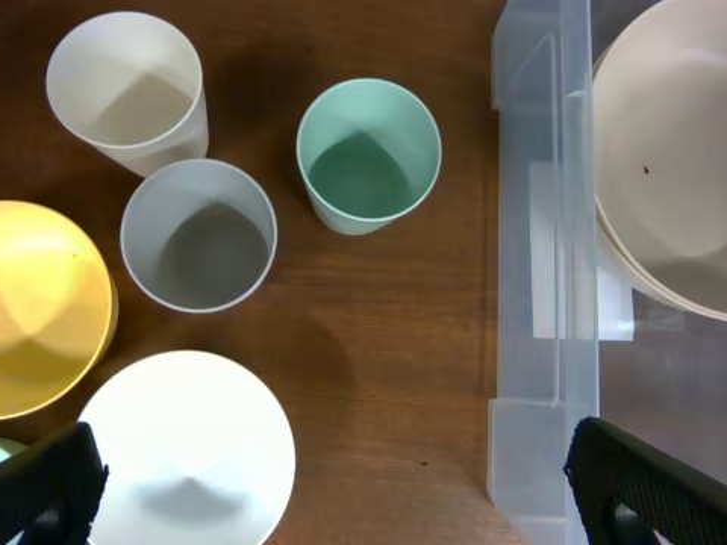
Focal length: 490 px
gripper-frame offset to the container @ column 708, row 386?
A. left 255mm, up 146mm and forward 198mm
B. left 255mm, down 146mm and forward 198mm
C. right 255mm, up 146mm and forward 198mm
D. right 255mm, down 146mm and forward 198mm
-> D
